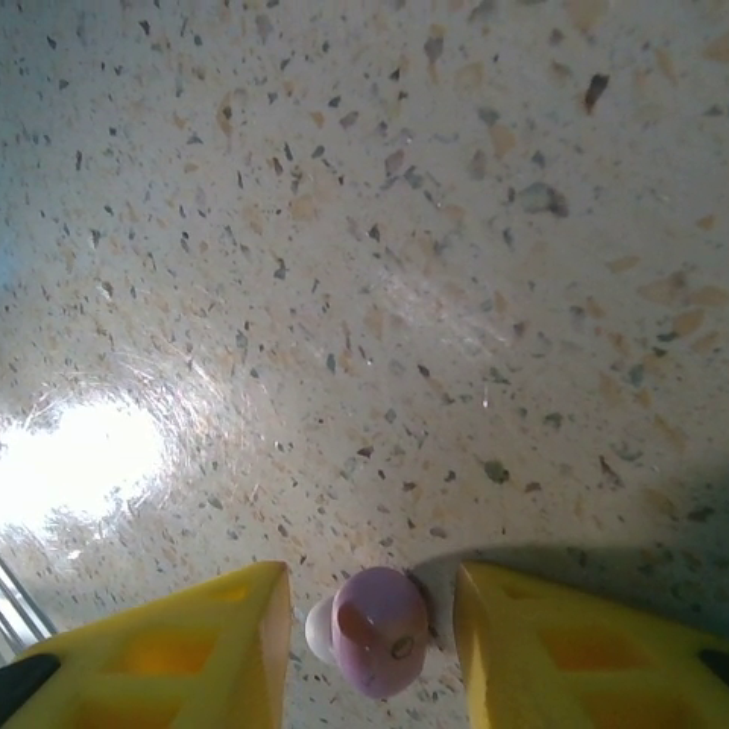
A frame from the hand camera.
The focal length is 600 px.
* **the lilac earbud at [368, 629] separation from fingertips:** 0.2 in
